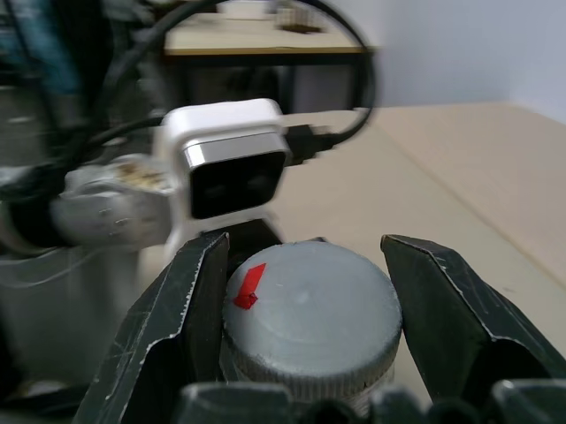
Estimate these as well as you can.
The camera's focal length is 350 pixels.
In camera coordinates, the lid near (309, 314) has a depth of 8.5 centimetres.
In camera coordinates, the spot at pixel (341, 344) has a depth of 7.9 centimetres.
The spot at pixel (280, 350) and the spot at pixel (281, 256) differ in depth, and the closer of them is the spot at pixel (280, 350).
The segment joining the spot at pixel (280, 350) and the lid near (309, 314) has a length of 1.1 centimetres.
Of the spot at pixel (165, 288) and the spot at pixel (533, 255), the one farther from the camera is the spot at pixel (533, 255).
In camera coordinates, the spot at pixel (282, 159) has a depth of 14.4 centimetres.
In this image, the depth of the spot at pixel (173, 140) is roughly 13.3 centimetres.
